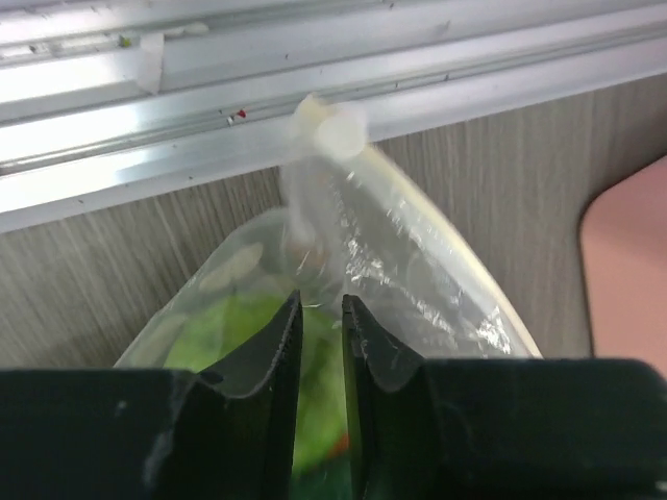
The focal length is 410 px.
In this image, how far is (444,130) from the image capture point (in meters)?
0.201

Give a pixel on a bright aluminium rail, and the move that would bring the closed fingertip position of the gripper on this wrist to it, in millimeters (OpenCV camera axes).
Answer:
[438,77], offset (52, -100, 42)

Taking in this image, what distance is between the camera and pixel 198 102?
0.163 m

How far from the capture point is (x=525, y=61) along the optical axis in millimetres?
203

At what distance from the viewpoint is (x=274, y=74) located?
0.168 m

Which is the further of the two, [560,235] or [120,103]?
[560,235]

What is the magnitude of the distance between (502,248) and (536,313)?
6.1 cm

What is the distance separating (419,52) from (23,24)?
15.1 cm

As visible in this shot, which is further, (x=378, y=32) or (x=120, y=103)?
(x=378, y=32)

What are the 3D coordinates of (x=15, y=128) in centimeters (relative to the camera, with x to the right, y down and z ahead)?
(-11.5, -4.5, 14.6)

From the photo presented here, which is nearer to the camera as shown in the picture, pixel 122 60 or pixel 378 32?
pixel 122 60

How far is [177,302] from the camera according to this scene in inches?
7.05

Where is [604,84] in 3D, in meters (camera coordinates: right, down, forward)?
(0.150, -0.093, 0.225)

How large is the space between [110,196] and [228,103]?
60mm

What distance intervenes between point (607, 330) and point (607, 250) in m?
0.066

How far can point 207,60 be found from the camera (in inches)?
6.24

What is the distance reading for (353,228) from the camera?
18.2cm

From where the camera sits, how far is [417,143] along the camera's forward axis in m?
0.198
